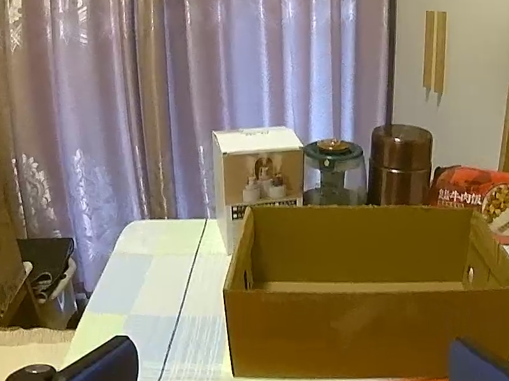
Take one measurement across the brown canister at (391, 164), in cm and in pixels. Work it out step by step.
Real size ≈ 10.6 cm
Opposite edges: (370, 163), (431, 167)
Size in pixels = √((431 − 370)² + (167 − 163)²) = 61 px
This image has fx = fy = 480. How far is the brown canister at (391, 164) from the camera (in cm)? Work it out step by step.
Depth = focal length × real size ÷ size in pixels = 480 × 10.6 ÷ 61 = 83.4 cm
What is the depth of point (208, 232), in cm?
86.6
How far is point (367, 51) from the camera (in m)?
1.57
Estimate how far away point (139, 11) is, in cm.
139.4
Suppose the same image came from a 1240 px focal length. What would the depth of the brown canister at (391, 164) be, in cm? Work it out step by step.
Depth = focal length × real size ÷ size in pixels = 1240 × 10.6 ÷ 61 = 215.5 cm
